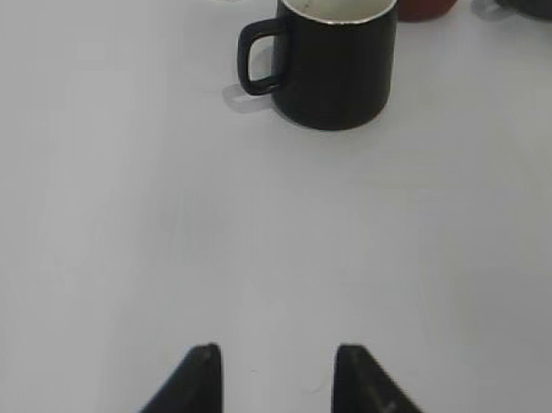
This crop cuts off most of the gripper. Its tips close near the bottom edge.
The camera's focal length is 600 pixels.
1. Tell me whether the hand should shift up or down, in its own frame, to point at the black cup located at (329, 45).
up
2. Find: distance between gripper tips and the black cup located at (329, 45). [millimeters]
331 mm
